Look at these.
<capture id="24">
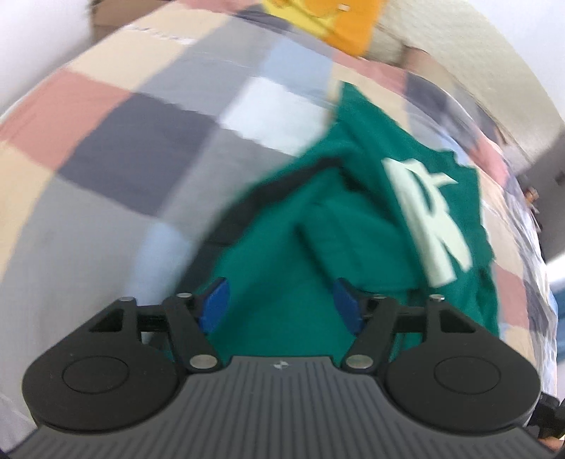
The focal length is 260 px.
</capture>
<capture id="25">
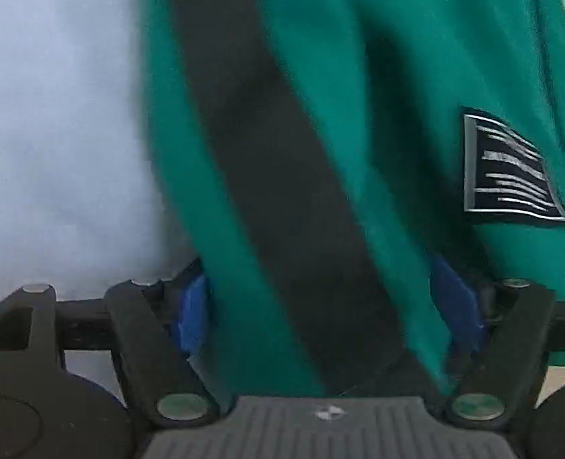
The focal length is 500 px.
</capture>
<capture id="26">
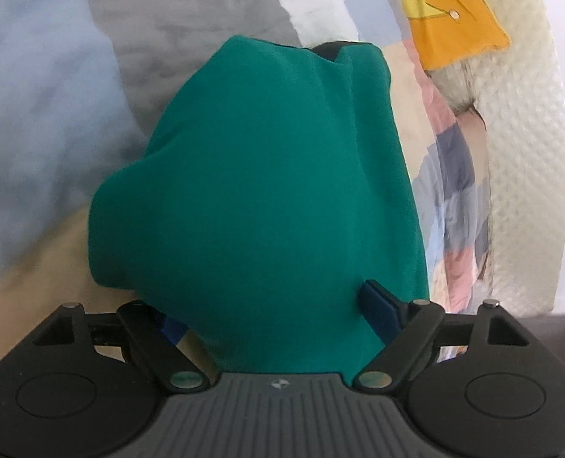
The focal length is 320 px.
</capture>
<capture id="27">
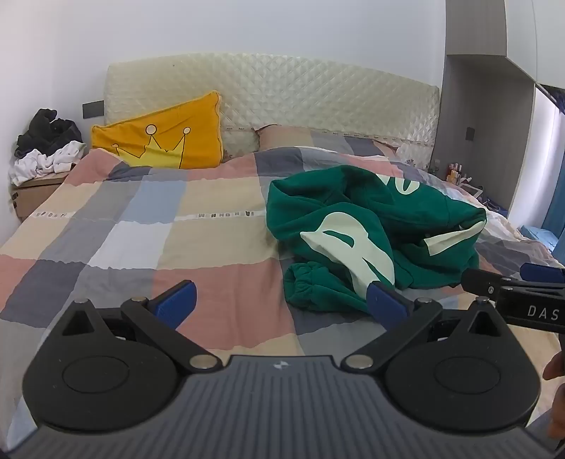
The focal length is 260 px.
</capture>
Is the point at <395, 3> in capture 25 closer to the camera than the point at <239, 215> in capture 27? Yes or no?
yes
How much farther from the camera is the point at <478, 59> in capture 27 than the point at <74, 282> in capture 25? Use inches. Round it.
31 inches
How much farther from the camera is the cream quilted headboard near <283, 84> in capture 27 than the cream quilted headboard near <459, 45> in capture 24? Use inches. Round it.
16 inches
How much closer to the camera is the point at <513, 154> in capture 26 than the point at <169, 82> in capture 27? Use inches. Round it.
7 inches
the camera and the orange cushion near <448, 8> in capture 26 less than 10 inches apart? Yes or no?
no
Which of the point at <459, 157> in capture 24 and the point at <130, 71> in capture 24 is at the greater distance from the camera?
the point at <459, 157> in capture 24
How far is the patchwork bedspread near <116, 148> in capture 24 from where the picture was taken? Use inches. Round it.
11 inches
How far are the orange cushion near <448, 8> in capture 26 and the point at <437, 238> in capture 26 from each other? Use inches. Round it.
25 inches
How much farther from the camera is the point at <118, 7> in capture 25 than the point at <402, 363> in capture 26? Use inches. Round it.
3 inches
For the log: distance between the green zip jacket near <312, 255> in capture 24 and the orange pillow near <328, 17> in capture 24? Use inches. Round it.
32 inches
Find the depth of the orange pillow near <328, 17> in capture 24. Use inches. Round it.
27 inches
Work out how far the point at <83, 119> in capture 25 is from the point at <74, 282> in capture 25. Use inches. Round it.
2 inches
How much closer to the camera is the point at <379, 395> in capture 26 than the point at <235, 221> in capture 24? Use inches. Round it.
9 inches
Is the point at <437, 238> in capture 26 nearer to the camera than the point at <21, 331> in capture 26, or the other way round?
the point at <21, 331> in capture 26
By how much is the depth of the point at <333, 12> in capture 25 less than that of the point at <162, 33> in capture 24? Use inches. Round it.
11 inches
